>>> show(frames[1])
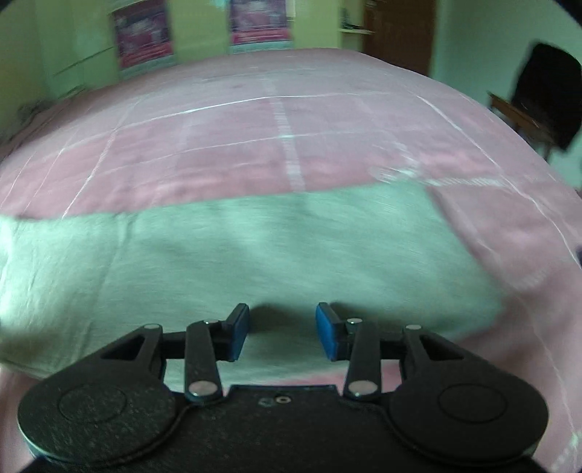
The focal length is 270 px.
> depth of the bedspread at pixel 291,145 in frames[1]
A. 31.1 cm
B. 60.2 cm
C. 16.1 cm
A
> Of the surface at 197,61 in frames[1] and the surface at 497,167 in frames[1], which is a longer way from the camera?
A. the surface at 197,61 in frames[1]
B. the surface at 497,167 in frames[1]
A
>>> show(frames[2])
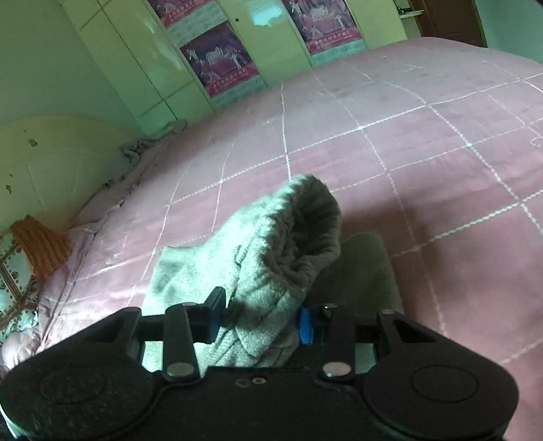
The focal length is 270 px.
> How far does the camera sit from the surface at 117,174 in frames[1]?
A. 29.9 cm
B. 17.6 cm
A
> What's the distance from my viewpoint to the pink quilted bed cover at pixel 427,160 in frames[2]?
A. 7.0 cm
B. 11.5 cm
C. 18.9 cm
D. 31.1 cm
D
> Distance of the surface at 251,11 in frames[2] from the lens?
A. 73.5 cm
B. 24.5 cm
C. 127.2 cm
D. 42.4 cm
C
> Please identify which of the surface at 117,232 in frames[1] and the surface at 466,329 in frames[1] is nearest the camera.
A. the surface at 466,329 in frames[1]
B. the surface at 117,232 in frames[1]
A
